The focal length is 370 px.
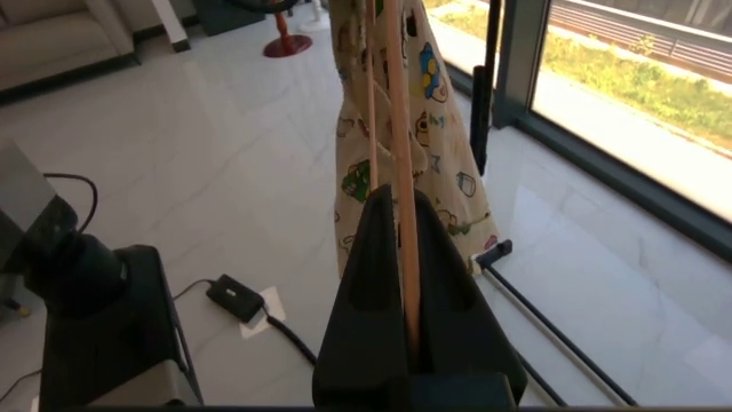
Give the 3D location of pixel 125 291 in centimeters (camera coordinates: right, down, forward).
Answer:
(-27.0, 9.8, 41.7)

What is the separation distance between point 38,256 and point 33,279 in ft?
0.10

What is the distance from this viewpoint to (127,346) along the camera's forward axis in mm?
372

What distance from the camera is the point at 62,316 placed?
0.39 m

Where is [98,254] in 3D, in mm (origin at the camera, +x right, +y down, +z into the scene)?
(-287, 54, 398)

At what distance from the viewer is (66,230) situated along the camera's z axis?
377mm

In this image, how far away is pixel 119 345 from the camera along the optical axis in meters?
0.37

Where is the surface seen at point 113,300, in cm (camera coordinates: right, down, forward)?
(-27.7, 10.6, 40.8)

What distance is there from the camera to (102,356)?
1.200ft

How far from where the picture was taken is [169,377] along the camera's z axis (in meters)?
0.35

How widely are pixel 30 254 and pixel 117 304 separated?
96 millimetres

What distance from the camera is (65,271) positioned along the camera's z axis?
1.218 ft

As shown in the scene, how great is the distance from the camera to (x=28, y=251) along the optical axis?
0.35 metres

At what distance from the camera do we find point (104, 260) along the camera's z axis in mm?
403
